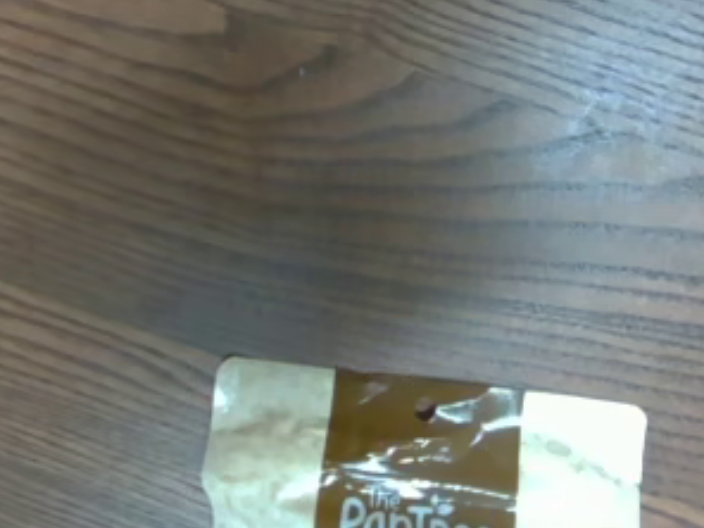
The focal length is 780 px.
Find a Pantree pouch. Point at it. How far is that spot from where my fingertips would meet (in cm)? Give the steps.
Where the fingertips would meet: pixel (334, 489), depth: about 9.5 cm
Pantree pouch: pixel (424, 500), depth: about 27.1 cm
Forward = object depth - fingertip depth = 27.1 - 9.5 = 17.6 cm
Right of the fingertips: about 3.0 cm
Down from the fingertips: about 6.6 cm
Distance = sqrt(forward^2 + right^2 + down^2) = sqrt(17.6^2 + 3.0^2 + 6.6^2) = 19.0 cm
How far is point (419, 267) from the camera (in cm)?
27.7
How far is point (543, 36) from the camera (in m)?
0.259
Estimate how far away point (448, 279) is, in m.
0.277
